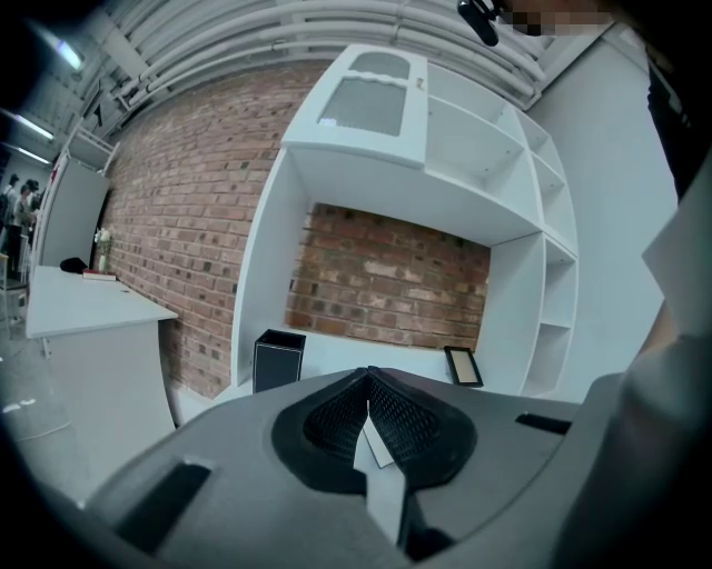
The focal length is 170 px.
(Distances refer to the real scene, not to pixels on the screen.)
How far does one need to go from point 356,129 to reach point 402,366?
637mm

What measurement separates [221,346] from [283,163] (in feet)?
2.26

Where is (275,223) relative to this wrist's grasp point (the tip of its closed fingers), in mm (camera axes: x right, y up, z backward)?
(-190, 182, -217)

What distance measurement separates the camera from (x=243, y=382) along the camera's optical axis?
27.5cm

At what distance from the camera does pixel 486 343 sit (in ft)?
1.58

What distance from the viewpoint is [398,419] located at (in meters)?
0.07

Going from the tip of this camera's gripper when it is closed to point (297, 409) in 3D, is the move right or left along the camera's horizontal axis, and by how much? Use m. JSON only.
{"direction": "left", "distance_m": 0.034}

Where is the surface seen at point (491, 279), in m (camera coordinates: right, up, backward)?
(0.475, 0.016, -0.523)

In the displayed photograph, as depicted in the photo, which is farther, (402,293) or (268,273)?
(402,293)

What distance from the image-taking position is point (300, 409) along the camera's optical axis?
57 millimetres

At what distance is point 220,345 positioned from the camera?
54.2 centimetres

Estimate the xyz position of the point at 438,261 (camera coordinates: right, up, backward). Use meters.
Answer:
(0.298, 0.084, -0.603)

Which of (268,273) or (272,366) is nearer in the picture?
(272,366)

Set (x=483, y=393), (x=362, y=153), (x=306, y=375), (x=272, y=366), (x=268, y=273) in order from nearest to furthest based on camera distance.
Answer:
(x=483, y=393), (x=272, y=366), (x=362, y=153), (x=268, y=273), (x=306, y=375)

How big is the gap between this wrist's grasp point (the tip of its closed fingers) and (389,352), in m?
0.44

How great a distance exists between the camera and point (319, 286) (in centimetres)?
57.4

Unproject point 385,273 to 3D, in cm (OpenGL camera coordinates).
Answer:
(8.8, 3.5, -58.9)

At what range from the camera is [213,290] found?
1.786ft

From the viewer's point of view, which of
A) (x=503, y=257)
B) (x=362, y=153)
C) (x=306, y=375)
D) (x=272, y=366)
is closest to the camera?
(x=272, y=366)

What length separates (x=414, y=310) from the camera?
0.59m

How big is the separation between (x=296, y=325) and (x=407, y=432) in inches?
22.24

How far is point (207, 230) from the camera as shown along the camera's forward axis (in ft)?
1.79

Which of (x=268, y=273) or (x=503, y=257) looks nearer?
(x=268, y=273)

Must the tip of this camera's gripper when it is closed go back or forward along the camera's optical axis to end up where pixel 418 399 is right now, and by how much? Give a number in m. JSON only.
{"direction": "back", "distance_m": 0.045}

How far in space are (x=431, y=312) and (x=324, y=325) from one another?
393 mm

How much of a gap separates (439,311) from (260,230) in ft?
2.03

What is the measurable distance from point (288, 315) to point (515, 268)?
0.77 m
